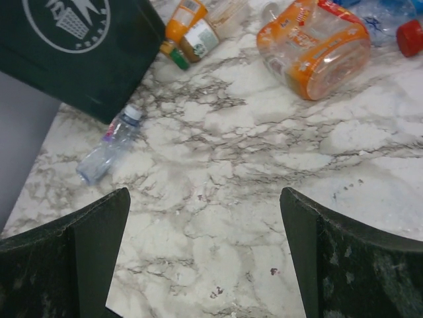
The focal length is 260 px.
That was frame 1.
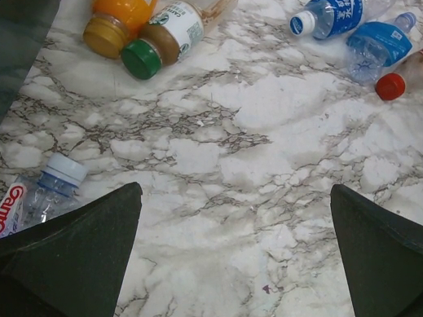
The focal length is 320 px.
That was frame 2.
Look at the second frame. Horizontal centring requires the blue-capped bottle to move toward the left.
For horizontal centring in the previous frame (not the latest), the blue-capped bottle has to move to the right.
